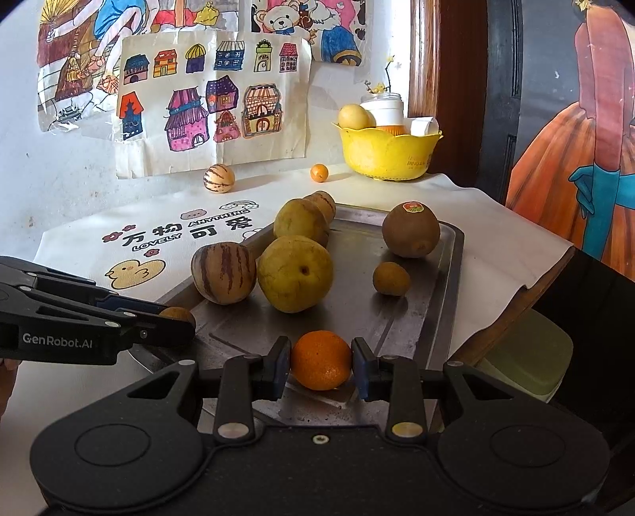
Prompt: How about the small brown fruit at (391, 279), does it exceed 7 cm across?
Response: no

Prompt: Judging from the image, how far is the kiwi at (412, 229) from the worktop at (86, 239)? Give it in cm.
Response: My estimate is 42.7 cm.

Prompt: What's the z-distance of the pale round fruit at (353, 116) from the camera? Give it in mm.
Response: Its depth is about 456 mm.

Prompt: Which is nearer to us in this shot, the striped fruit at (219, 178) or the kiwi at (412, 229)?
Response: Looks like the kiwi.

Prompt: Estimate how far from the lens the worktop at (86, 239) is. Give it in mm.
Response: Close to 328 mm.

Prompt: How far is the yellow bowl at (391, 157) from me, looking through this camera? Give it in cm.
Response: Roughly 47.4 cm.

